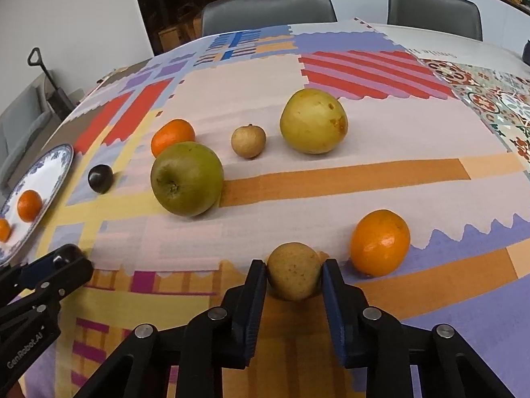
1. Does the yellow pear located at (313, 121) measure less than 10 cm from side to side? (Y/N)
Y.
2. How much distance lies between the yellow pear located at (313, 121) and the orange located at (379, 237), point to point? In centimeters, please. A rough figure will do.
9
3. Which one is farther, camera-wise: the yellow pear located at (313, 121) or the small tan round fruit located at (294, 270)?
yellow pear
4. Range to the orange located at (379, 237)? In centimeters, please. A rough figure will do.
11
